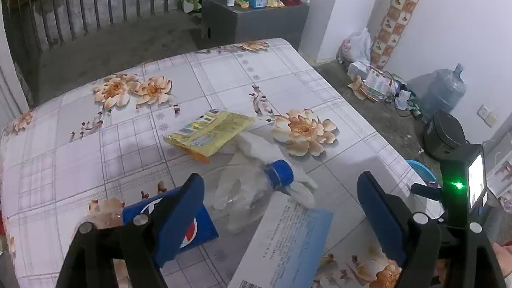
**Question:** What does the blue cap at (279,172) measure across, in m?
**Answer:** 0.025 m.

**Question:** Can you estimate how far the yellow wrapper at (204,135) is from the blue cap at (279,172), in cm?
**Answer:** 10.1 cm.

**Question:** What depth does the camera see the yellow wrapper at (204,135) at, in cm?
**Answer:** 25.1 cm.

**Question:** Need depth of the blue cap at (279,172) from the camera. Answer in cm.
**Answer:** 22.3 cm.

